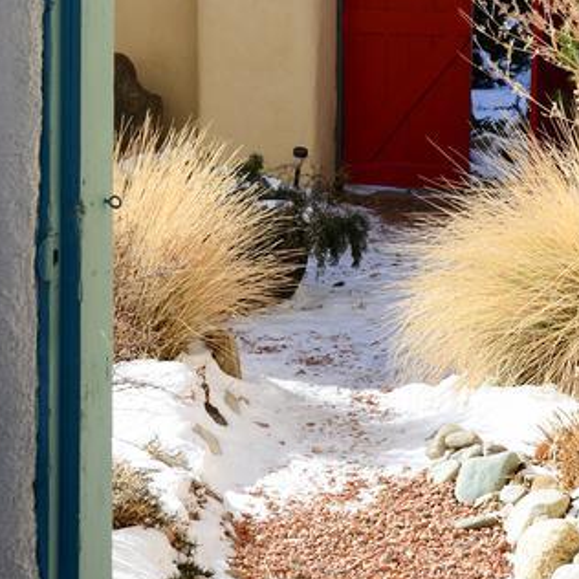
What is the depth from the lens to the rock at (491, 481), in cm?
461.7
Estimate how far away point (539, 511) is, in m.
4.25
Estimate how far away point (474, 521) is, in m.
4.38
